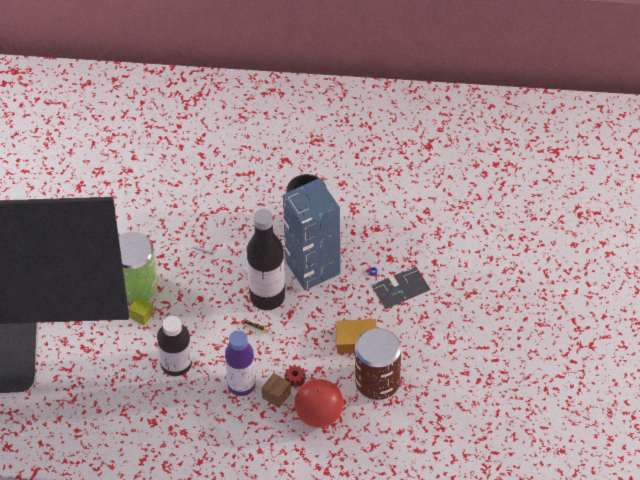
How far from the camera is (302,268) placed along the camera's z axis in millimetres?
4379

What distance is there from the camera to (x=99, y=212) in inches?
159.35

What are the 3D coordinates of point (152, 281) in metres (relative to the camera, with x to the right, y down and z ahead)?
(-0.279, 0.069, 4.392)

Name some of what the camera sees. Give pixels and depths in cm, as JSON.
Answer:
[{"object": "bottle", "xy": [174, 347], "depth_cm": 426.6}, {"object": "can", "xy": [138, 265], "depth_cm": 433.0}]

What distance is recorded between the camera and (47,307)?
4.26 meters

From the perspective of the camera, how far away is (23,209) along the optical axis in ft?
13.24

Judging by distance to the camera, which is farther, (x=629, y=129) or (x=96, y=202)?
(x=629, y=129)

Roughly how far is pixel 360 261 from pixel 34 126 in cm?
64.1

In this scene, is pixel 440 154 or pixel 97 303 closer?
pixel 97 303

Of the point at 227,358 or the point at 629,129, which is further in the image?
the point at 629,129

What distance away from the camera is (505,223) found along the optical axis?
4.50 metres

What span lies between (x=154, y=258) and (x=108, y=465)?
0.36m

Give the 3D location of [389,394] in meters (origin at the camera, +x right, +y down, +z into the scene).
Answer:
(0.113, 0.252, 4.295)

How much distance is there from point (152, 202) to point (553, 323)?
0.72 m

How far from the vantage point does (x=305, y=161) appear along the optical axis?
15.029ft

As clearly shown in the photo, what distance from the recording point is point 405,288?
14.523ft

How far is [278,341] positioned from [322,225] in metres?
0.22

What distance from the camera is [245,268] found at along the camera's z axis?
14.570ft
